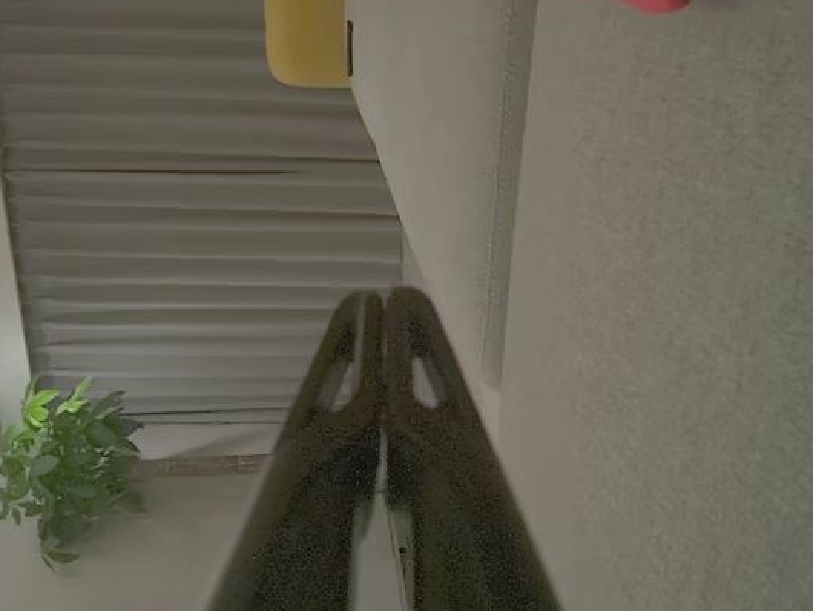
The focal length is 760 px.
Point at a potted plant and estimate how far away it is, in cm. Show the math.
Location: (63, 470)
Endpoints: (66, 392), (69, 563)
Apparent span = sqrt((69 - 66)^2 + (563 - 392)^2) = 171 px
Real span: about 77.3 cm
Depth = focal length * real span / apparent span = 760 * 77.3 / 171 = 343.6 cm
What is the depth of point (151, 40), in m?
3.729
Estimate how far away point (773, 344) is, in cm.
18.3
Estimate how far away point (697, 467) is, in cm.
21.6
